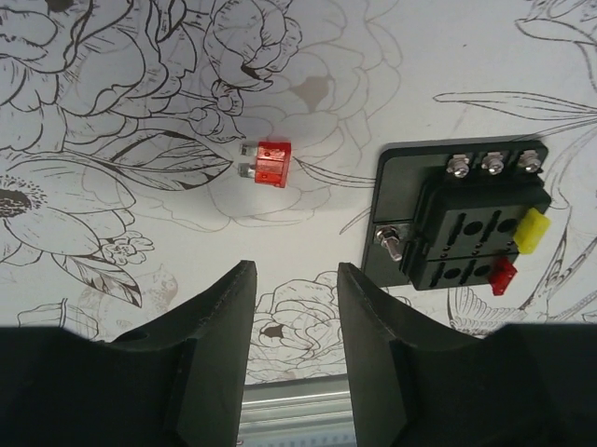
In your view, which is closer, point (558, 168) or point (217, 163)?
point (217, 163)

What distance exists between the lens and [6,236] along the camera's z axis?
0.506 feet

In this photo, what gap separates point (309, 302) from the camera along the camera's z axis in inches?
8.32

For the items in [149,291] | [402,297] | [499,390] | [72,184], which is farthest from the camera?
[402,297]

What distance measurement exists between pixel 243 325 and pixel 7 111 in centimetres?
10.6

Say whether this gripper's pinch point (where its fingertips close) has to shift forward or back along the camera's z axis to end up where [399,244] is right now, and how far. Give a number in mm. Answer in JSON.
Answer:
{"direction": "forward", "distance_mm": 22}

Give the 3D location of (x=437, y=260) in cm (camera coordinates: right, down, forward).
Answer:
(6.3, 1.6, 16.5)

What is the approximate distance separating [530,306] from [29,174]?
289 millimetres

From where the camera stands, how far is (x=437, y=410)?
0.162 feet

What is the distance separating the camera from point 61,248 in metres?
0.162

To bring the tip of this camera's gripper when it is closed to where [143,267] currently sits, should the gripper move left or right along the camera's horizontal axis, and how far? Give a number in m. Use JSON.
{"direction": "left", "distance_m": 0.070}

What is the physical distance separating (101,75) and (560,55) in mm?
155

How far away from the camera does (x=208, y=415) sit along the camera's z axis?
0.266 ft

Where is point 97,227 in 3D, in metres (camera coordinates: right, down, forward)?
(-0.087, 0.001, 0.157)

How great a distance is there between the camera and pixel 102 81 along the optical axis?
0.116m

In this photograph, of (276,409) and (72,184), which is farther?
(276,409)

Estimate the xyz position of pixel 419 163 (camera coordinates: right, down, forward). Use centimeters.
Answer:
(4.8, -2.5, 14.5)

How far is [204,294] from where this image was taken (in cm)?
10.4

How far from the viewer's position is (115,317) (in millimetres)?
202

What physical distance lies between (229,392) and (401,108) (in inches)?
4.39

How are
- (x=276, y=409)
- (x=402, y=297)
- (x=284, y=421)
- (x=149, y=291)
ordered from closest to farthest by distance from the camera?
(x=149, y=291)
(x=402, y=297)
(x=276, y=409)
(x=284, y=421)

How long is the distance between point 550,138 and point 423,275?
0.078m

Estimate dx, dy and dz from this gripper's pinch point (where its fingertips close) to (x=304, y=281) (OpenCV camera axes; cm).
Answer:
(0.9, 1.3, 4.8)

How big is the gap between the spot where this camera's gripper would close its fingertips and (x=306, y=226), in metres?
0.028

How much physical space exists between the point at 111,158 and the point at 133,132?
15 millimetres

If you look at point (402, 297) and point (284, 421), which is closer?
point (402, 297)

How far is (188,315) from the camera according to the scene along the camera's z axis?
0.089 metres
